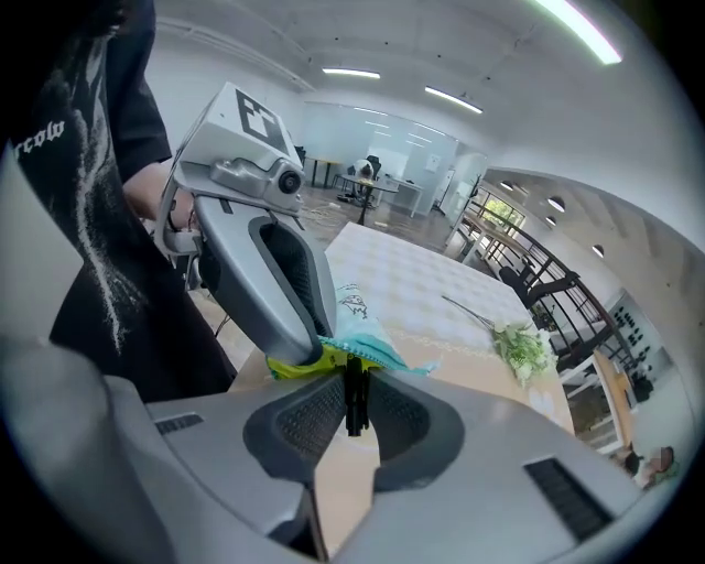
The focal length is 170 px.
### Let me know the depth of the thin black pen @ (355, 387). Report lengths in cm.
Around 8.0 centimeters

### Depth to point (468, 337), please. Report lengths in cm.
Around 32.1 centimeters

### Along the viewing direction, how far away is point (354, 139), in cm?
Around 363.1 centimeters

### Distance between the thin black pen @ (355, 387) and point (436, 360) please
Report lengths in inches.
Around 9.7 inches

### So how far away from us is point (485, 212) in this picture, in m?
Around 3.624 meters

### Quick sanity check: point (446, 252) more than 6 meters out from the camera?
No

